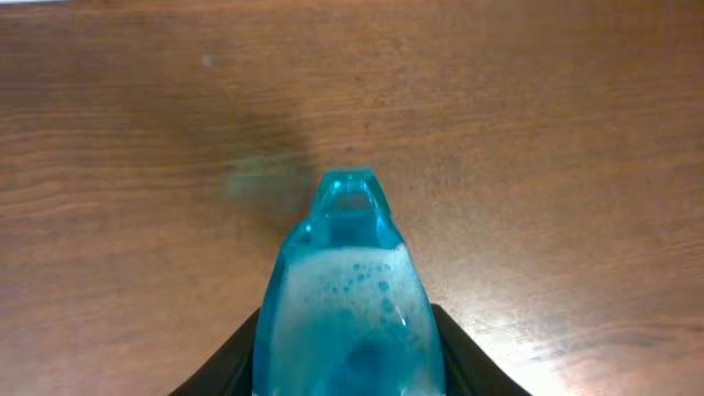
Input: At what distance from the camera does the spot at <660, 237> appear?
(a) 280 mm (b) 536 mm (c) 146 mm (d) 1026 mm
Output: a
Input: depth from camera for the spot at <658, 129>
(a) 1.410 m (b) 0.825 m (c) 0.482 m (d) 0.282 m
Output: d
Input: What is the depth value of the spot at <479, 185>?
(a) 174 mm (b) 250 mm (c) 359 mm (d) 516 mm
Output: b
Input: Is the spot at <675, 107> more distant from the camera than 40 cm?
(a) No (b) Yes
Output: a
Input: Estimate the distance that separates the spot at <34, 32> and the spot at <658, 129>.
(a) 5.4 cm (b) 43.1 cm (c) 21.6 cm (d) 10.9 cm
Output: b
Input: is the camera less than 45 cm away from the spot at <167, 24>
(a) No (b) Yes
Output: b
